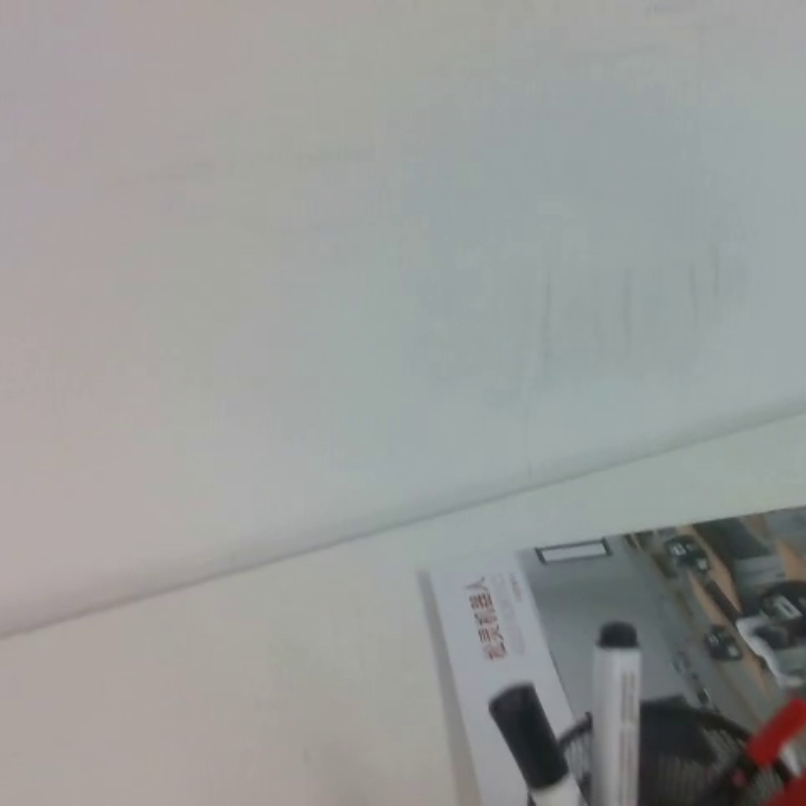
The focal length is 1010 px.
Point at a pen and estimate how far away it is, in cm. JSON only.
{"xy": [519, 714], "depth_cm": 30.9}
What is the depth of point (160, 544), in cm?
55.8
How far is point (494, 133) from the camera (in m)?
0.494
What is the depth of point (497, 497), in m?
0.627
